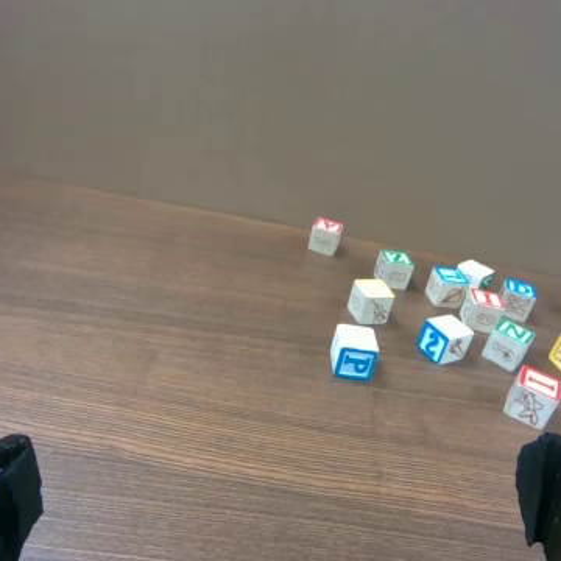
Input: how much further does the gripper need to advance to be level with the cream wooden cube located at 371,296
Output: Approx. 13.0 in.
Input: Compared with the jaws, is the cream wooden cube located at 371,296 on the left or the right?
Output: The answer is right.
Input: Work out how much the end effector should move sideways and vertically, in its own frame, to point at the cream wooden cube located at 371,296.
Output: Move the gripper 2.9 in to the right and 5.5 in down.
